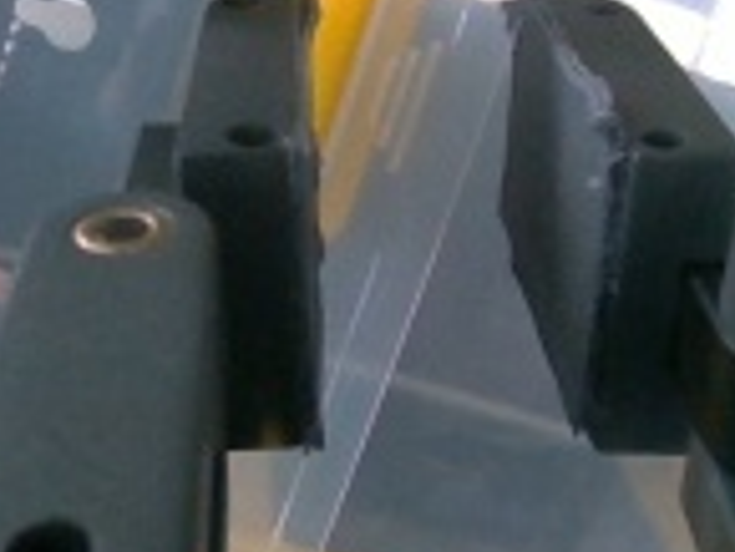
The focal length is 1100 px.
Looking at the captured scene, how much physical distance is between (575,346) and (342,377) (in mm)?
25

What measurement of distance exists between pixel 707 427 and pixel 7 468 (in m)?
0.054

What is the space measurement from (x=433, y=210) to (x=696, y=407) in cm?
3.5

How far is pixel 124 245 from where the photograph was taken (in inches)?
3.10

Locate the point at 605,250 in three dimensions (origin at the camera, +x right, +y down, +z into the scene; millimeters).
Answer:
(19, -2, 91)

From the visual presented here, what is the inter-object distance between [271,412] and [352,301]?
2.8 cm

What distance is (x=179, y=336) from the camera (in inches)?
2.73

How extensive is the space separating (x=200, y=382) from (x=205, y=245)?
15mm

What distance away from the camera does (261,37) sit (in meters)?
0.098

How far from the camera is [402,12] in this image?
4.43 inches

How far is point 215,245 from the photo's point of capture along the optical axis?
0.080 m

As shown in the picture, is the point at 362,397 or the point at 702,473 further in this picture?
the point at 362,397

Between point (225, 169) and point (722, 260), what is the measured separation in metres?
0.041

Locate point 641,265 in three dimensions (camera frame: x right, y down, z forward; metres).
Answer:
(0.022, -0.001, 0.091)

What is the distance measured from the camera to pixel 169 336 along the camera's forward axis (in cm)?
6.9

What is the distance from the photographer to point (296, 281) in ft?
0.287

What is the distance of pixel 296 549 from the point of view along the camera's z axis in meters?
0.120

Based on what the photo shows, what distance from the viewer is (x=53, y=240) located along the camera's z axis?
0.258 feet

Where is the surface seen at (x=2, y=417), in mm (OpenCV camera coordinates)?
(-21, 8, 63)

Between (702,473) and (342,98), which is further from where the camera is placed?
(342,98)
